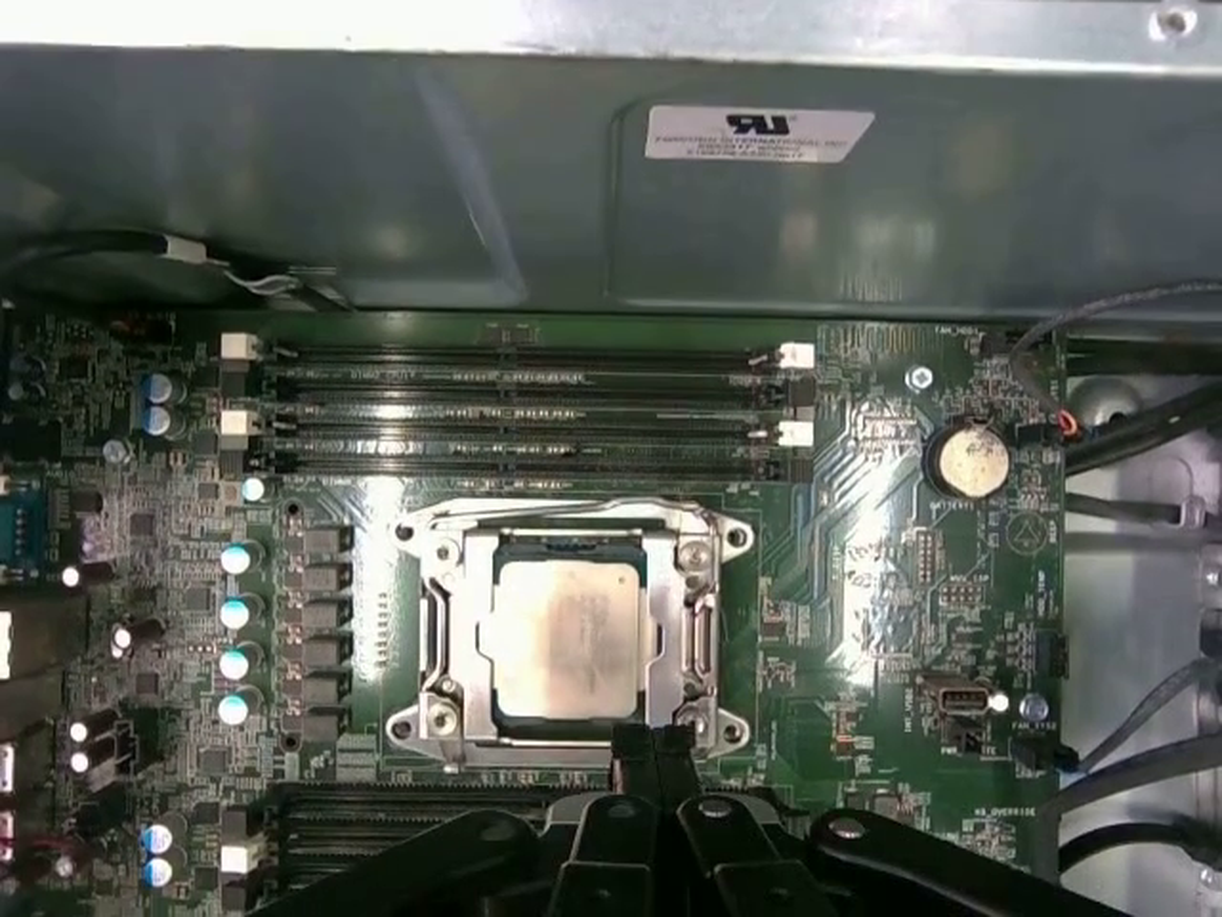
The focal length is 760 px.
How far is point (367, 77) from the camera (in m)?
0.091
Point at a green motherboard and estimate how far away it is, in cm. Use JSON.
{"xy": [860, 575], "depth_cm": 21.7}
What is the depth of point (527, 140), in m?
0.109
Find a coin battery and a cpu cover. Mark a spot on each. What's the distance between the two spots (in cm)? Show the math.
Coin battery: pixel (969, 461), depth ≈ 21.1 cm
Cpu cover: pixel (697, 633), depth ≈ 20.9 cm
Difference in the image plane ≈ 9.0 cm
Depth difference = 21.1 - 20.9 = 0.2 cm
Total distance = √(difference in the image plane² + depth difference²) = √(9.0² + 0.2²) = 9.0 cm
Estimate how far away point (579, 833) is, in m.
0.105
